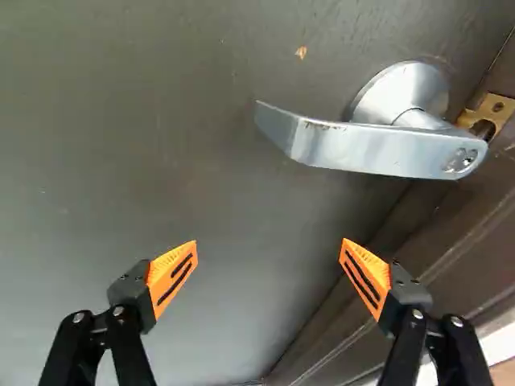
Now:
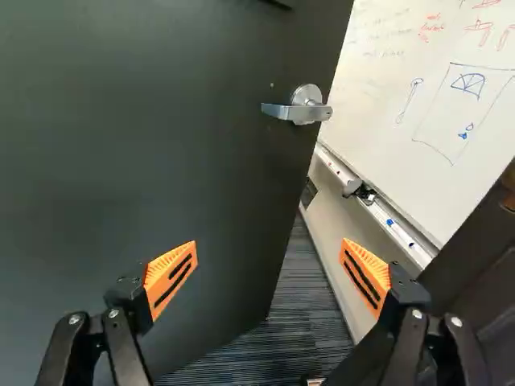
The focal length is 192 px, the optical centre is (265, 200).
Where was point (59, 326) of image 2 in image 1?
on the gripper
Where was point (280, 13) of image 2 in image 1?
out of view
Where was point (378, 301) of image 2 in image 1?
on the gripper
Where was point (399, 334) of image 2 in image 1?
on the gripper
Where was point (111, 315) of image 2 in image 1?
on the gripper
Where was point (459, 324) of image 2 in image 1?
on the gripper
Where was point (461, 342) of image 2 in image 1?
on the gripper
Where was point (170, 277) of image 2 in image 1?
on the gripper
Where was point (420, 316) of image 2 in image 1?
on the gripper
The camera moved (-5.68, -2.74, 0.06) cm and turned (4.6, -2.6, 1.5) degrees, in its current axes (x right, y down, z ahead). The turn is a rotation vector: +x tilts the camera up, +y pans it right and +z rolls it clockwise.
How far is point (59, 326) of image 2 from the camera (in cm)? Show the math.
In image 1: it moves with the camera, so can't triangulate
Depth by eye ≈ 9.3 cm
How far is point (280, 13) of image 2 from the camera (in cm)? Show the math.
In image 1: out of view, so can't triangulate
Depth by eye ≈ 31.5 cm
